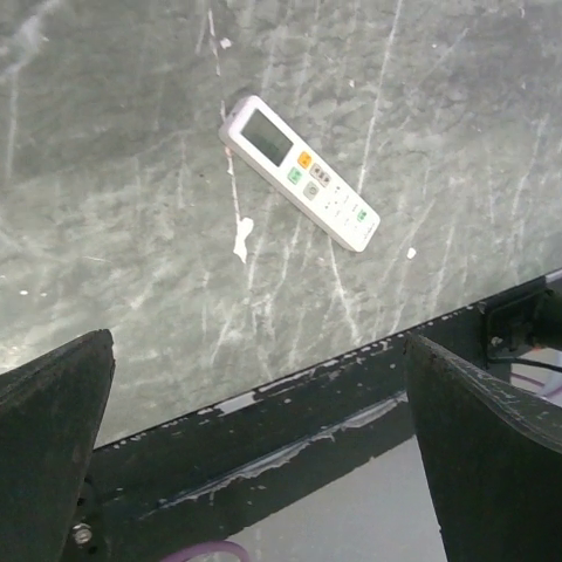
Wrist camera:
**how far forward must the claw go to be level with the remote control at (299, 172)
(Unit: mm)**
213 mm

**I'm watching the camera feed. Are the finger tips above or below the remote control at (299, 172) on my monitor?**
below

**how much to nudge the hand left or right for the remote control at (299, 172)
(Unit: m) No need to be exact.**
0.02 m to the right

